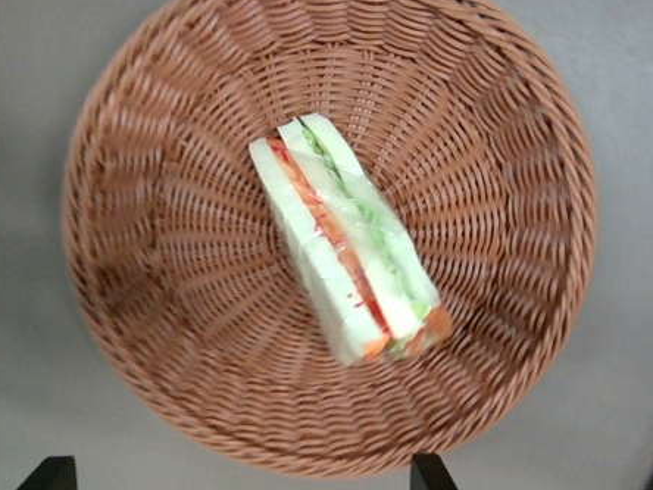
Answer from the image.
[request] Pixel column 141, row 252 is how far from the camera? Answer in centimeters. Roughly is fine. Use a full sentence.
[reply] In this image, the depth of pixel column 141, row 252 is roughly 35 centimeters.
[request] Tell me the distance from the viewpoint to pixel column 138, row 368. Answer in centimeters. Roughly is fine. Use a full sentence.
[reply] As far as I can tell, pixel column 138, row 368 is 33 centimeters from the camera.
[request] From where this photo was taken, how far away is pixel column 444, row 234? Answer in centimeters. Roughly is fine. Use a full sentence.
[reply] The distance between the lens and pixel column 444, row 234 is 35 centimeters.
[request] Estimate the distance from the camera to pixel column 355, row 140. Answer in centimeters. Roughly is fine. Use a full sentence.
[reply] Pixel column 355, row 140 lies at roughly 34 centimeters from the camera.
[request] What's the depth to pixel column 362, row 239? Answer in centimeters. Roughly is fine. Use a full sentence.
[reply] As far as I can tell, pixel column 362, row 239 is 27 centimeters from the camera.
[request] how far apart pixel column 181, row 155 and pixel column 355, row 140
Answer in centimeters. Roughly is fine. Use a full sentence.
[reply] Between pixel column 181, row 155 and pixel column 355, row 140, the distance is 10 centimeters.
